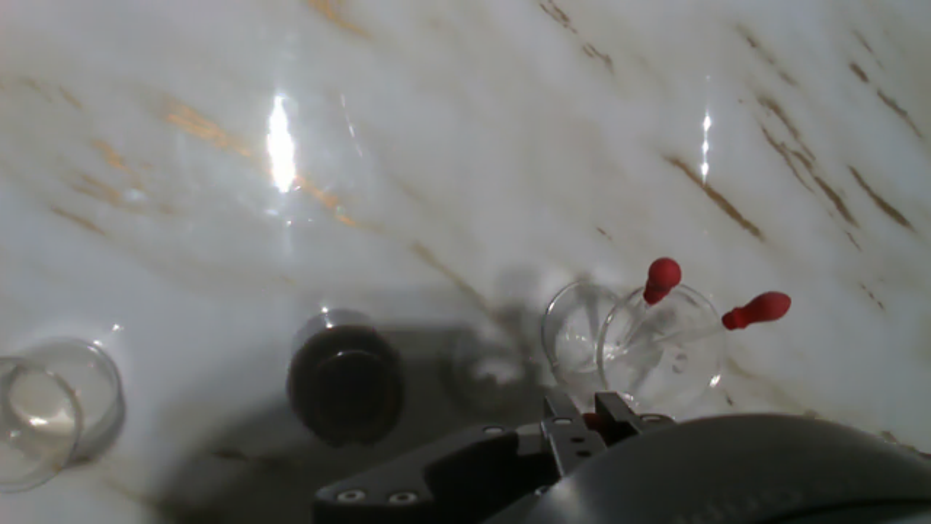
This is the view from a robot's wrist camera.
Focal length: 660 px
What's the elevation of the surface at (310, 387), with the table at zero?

0.097 meters

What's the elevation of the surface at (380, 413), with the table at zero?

0.099 meters

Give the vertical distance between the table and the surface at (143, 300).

0.000 meters

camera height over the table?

0.382 meters

